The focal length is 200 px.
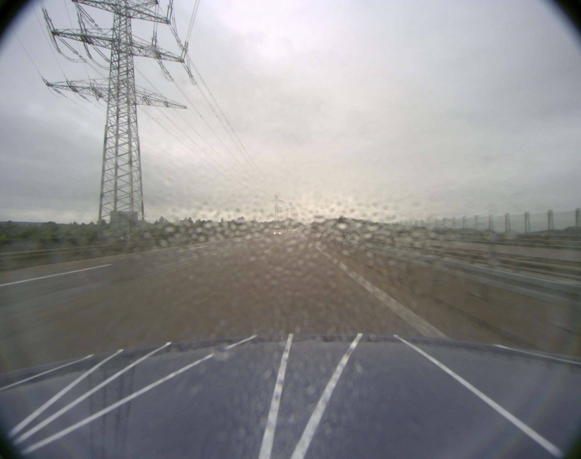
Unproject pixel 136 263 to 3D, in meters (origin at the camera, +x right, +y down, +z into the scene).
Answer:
(-8.65, 1.78, 11.38)

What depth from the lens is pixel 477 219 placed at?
28.3 m

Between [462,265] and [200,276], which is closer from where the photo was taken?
[200,276]

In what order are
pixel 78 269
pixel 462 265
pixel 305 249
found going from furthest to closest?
pixel 305 249 → pixel 78 269 → pixel 462 265

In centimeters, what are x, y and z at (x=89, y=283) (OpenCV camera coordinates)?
(-705, 181, 711)

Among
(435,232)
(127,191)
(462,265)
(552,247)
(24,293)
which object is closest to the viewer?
(24,293)

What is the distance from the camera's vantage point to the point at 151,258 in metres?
13.4

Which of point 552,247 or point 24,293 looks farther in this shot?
point 552,247

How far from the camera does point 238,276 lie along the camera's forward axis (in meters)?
7.46

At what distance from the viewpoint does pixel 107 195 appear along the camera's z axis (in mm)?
44908

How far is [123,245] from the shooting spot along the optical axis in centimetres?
1703

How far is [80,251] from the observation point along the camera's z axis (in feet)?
44.8

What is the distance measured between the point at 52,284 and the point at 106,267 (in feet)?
10.9

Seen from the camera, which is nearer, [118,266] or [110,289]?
[110,289]

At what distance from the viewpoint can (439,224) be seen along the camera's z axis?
35505 millimetres

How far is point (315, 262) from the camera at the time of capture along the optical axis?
982cm

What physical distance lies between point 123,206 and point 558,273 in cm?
6630

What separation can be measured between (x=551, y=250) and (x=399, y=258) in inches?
868

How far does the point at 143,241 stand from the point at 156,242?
124 centimetres

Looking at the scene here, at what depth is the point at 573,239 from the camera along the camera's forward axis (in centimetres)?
1836

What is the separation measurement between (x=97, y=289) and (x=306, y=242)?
63.7 feet

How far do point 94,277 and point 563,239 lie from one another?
34.8m

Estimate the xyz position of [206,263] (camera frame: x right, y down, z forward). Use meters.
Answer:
(-4.53, 1.69, 10.79)
